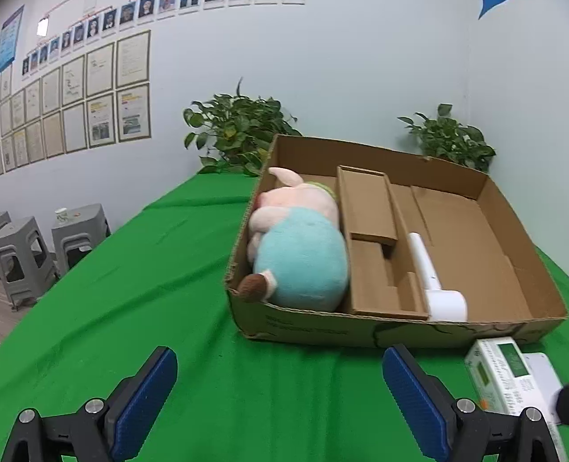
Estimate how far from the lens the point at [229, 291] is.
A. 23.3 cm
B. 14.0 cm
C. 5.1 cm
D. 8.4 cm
A. 23.3 cm
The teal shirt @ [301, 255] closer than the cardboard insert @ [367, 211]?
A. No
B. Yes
B. Yes
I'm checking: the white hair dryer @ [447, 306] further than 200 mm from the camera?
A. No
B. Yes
B. Yes
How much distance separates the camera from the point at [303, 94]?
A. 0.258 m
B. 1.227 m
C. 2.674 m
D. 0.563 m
B. 1.227 m
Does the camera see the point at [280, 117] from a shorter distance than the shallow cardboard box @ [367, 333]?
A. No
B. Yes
A. No
